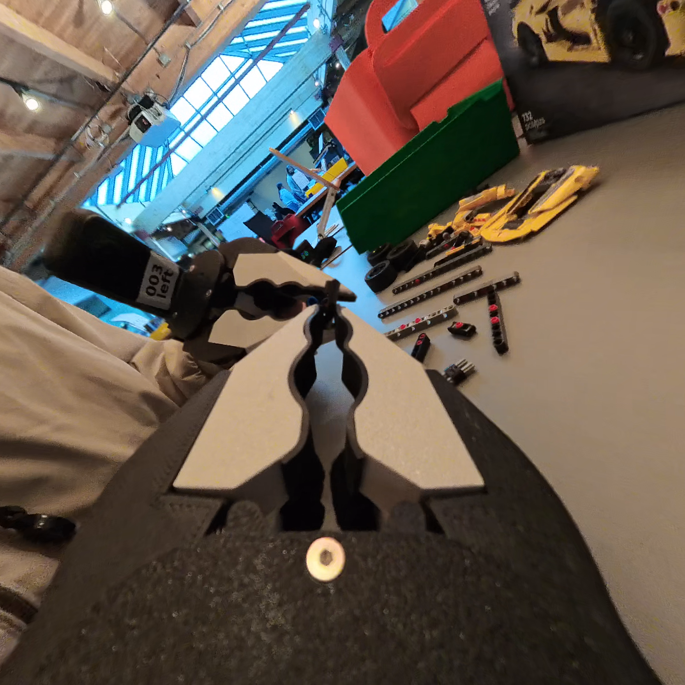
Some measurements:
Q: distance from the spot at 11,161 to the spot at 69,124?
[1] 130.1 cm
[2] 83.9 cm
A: [2]
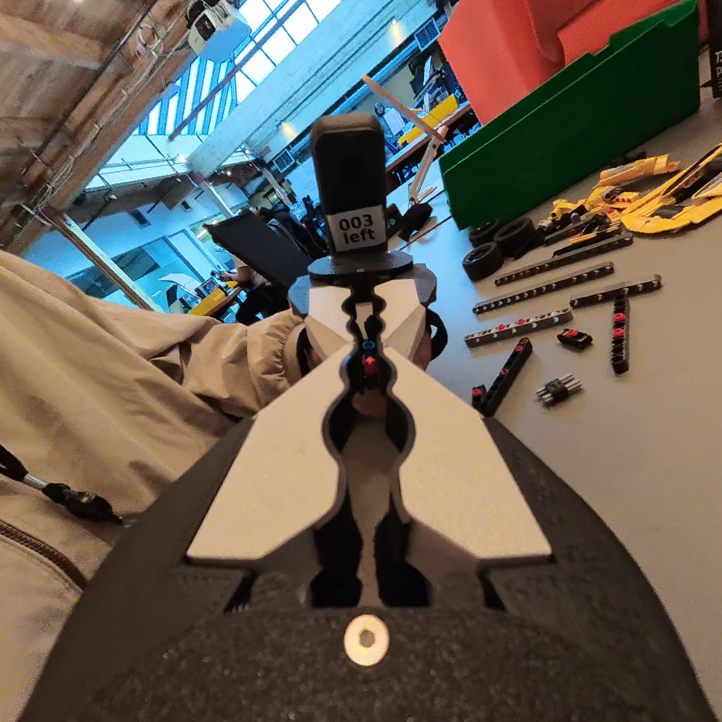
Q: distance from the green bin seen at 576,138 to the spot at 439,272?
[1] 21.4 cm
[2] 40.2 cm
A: [1]
